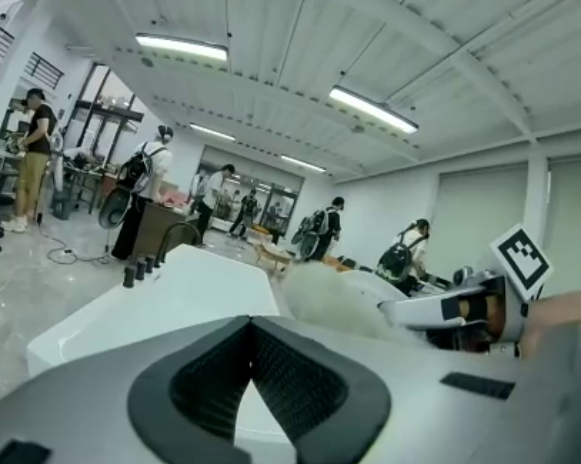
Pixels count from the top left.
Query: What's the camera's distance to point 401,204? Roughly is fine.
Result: 397 centimetres
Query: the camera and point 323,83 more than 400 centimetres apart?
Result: Nope
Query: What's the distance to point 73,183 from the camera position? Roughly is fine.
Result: 220 centimetres
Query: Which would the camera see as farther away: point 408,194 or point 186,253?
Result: Point 408,194
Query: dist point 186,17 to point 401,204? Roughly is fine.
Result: 439 centimetres
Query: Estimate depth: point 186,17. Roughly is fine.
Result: 152 centimetres
